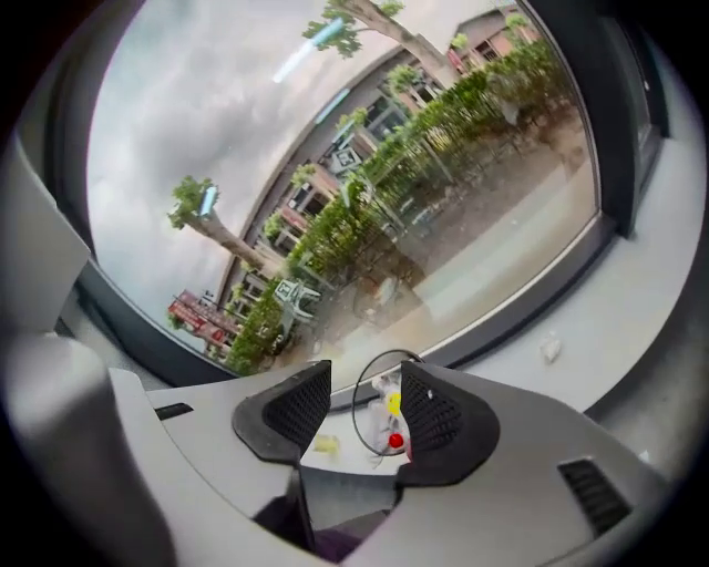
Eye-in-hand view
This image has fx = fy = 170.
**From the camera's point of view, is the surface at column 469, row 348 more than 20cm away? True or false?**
True

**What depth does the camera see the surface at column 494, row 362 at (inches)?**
13

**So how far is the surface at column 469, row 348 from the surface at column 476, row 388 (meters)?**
0.43

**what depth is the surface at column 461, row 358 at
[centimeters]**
39

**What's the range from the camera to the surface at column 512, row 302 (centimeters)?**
34

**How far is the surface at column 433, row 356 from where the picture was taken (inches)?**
18

